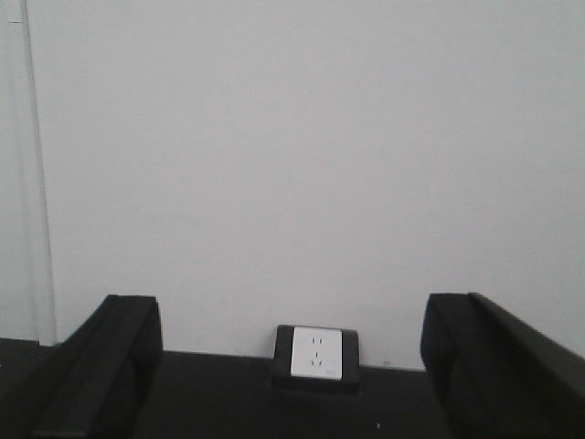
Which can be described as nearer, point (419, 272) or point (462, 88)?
point (462, 88)

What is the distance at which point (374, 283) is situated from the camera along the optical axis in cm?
81.5

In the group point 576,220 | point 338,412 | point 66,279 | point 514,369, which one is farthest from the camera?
point 66,279

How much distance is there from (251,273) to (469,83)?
490mm

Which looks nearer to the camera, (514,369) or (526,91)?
(514,369)

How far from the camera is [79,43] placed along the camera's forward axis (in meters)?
0.741

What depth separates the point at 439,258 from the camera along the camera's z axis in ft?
2.620

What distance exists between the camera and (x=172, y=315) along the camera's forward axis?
0.851 m

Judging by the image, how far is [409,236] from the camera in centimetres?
79.2

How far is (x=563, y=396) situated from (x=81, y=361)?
86 millimetres

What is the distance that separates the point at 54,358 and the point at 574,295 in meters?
0.907

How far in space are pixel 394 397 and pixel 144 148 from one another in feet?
1.943

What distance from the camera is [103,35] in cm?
73.7

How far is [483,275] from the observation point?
2.628 ft

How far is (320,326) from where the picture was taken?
32.94 inches

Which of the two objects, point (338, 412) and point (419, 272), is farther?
point (419, 272)

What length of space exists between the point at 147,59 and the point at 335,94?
313 mm

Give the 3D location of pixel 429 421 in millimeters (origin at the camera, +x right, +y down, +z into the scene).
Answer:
(214, 327, 692)

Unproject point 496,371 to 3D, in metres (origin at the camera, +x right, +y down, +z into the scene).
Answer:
(0.040, 0.031, 0.086)

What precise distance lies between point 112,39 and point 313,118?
13.81 inches

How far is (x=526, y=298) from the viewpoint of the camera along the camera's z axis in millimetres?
806

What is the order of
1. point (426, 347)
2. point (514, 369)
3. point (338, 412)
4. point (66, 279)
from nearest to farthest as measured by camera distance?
point (514, 369)
point (426, 347)
point (338, 412)
point (66, 279)

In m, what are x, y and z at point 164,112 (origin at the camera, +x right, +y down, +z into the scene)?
(-0.209, -0.159, 0.762)
